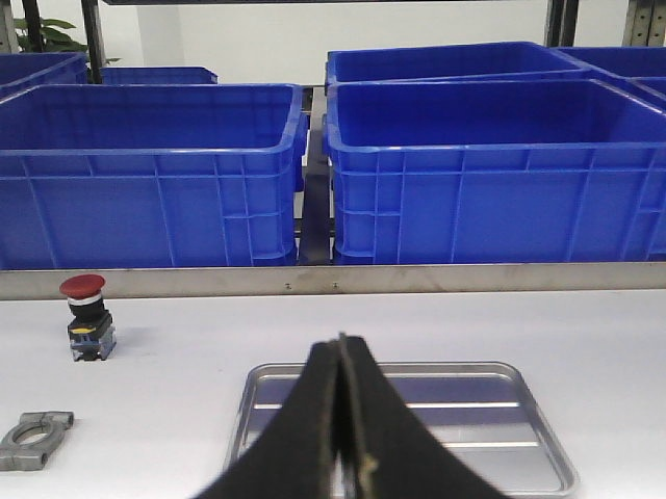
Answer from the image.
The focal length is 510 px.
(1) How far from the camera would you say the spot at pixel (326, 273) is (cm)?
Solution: about 61.4 cm
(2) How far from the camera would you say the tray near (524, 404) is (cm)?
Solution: about 42.2 cm
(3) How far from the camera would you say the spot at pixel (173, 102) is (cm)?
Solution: about 82.5 cm
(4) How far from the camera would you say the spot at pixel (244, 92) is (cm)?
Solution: about 82.1 cm
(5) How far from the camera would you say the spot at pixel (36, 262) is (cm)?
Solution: about 61.3 cm
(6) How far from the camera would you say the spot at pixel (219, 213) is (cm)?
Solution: about 58.4 cm
